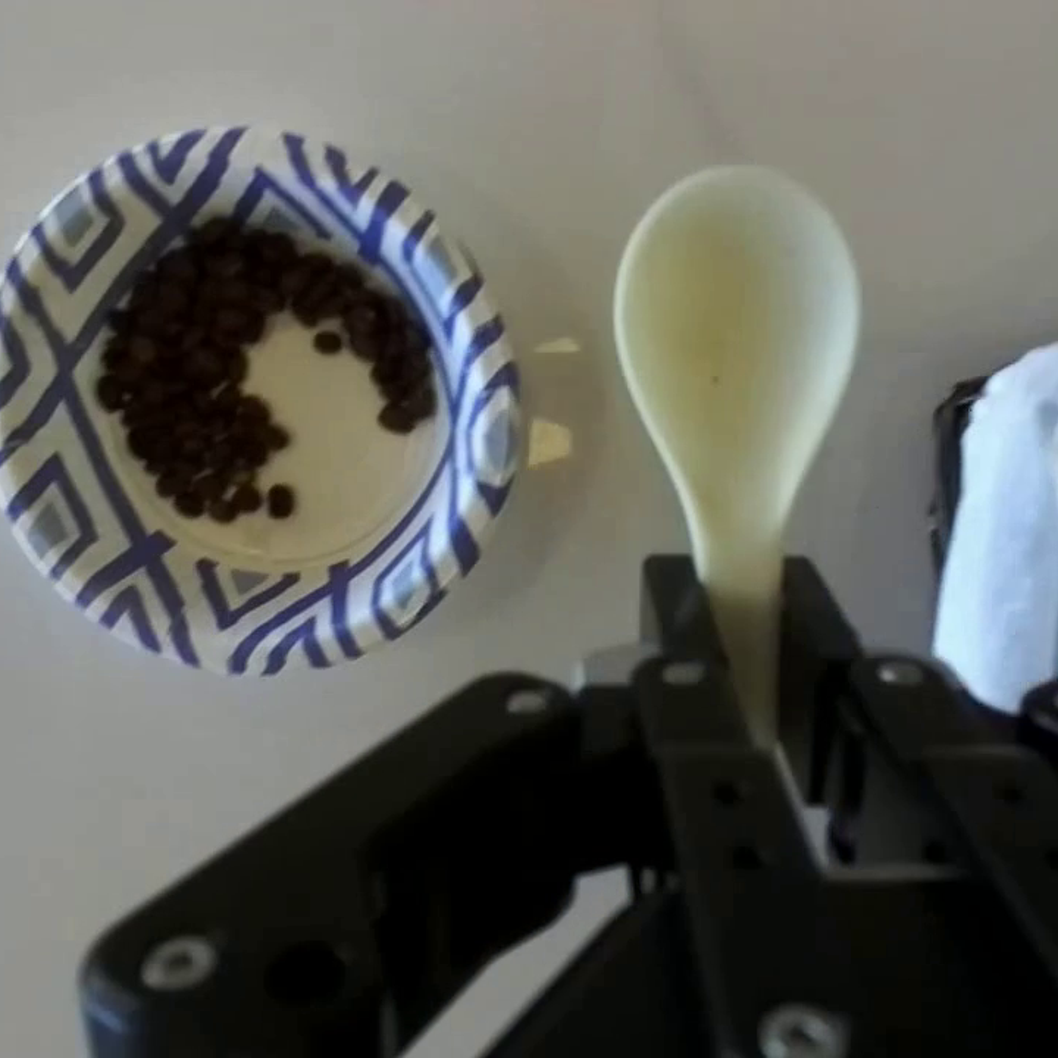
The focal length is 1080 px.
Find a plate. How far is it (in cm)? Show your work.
Pixel: (47, 500)
Edge pixels: (49, 205), (443, 599)
Size in the image = √((443 - 49)² + (599 - 205)²) = 557 px
True size ≈ 14.9 cm
Depth = focal length · true size / size in the image = 1080 · 14.9 / 557 = 28.9 cm
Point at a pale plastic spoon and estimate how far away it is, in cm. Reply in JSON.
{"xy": [735, 354], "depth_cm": 16.0}
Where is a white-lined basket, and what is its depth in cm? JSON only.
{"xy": [1001, 542], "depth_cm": 23.3}
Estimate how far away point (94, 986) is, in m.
0.079
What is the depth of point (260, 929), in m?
0.087
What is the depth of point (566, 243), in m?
0.320
